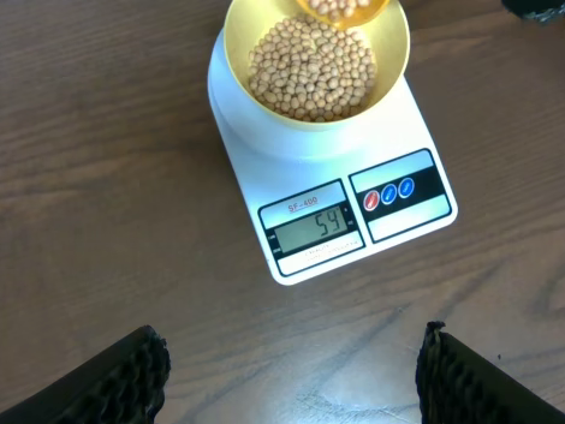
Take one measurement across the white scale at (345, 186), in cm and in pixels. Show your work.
Actual span ≈ 14.9 cm
Edge pixels: (233, 167), (414, 100)
Span in the image = √((414 − 233)² + (167 − 100)²) = 193 px
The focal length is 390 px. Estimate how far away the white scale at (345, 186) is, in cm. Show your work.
Distance from the camera = focal length × actual span / span in the image = 390 × 14.9 / 193 = 30.1 cm
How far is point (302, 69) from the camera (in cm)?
27.4
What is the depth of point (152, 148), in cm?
31.8
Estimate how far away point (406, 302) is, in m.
0.30
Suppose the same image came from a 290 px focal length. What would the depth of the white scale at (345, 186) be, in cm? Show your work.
Distance from the camera = focal length × actual span / span in the image = 290 × 14.9 / 193 = 22.4 cm
